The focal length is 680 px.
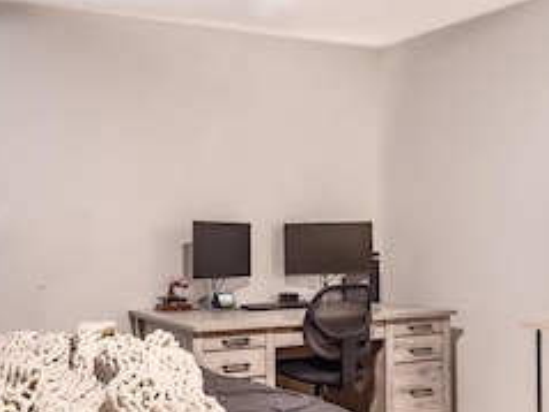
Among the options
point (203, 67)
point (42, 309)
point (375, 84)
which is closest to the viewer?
point (42, 309)

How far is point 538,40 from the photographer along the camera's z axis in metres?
4.26

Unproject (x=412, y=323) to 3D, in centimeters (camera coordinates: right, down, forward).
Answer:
(77, 71, 436)

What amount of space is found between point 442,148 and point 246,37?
1.42 metres

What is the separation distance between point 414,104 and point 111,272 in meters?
2.35

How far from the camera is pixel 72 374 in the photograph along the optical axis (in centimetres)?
170

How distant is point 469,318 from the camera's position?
4543mm

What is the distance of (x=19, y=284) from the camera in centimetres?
353

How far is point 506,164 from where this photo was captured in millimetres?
4397

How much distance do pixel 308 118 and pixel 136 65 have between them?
1302mm

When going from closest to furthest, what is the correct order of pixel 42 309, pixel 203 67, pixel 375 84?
pixel 42 309, pixel 203 67, pixel 375 84

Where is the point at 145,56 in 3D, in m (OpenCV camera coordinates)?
(-0.79, -0.90, 4.08)

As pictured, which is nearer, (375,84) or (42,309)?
(42,309)

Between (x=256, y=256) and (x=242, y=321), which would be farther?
(x=256, y=256)

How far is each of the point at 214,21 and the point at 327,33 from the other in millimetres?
810

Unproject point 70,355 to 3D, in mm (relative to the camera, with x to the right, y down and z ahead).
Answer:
(-602, 443, 1911)

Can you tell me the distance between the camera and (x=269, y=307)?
430 centimetres

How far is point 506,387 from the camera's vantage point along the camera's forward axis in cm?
432

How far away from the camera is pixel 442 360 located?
443cm

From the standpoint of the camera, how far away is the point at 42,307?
3.60 meters

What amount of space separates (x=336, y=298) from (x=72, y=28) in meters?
2.09

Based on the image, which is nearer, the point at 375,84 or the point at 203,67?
the point at 203,67

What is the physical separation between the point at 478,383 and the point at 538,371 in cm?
78
